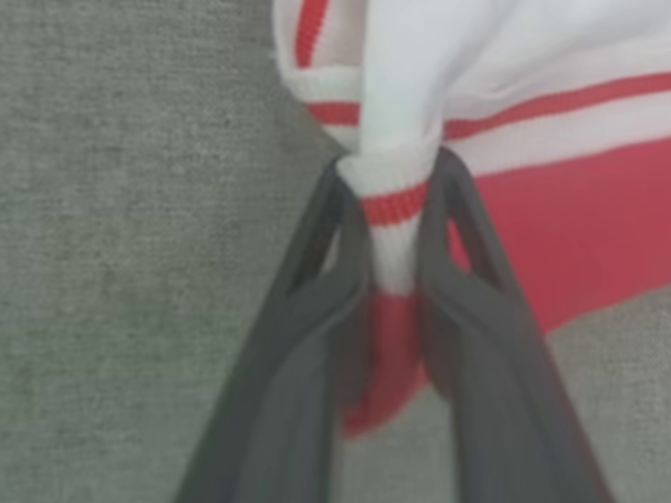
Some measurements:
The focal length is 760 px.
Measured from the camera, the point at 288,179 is 14.7 cm away.
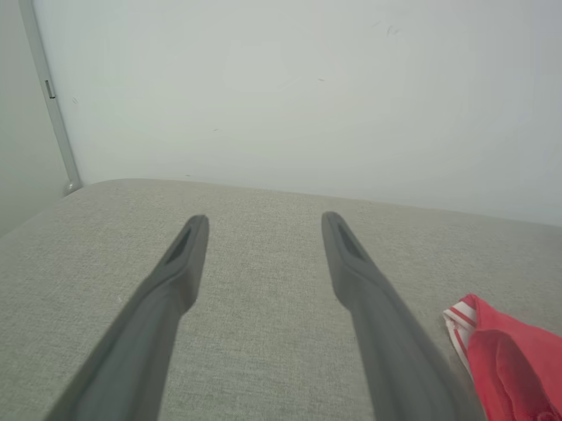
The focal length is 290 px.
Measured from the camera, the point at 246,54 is 51.8 cm away.
